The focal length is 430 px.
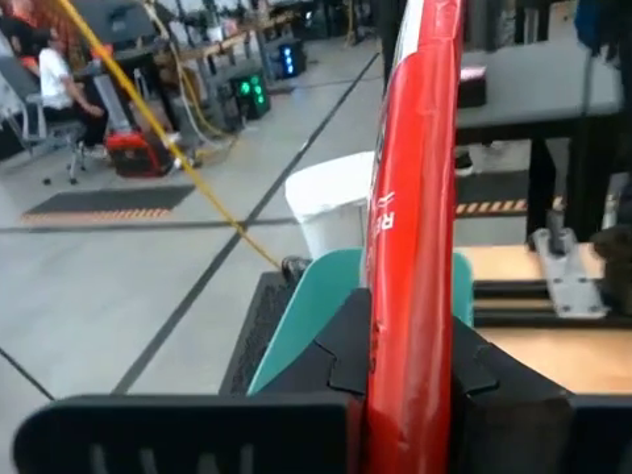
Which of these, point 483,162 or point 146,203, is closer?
point 483,162

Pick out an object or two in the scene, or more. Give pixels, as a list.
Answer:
- basket (306,328)

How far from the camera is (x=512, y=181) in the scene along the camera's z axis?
2.380 m

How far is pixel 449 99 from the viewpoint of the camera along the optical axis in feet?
0.265

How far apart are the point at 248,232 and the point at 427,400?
8.564 feet

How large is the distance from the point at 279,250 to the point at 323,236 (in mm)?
899

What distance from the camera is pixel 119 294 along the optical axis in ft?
7.723

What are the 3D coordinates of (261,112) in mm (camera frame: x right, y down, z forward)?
(-568, -1315, 4580)

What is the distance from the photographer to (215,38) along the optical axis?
13.788ft

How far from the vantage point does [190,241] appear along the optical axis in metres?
2.678

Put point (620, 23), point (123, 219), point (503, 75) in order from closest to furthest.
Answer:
point (620, 23) → point (503, 75) → point (123, 219)

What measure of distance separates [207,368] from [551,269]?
149.4 cm

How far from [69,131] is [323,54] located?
10.832 feet

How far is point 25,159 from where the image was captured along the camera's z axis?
4.972m

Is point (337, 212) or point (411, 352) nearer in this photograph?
point (411, 352)

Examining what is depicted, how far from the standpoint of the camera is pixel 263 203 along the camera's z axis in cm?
292.1

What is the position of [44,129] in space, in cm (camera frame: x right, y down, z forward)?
(-247.6, -98.1, 408.0)

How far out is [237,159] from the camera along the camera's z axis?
373.5 cm
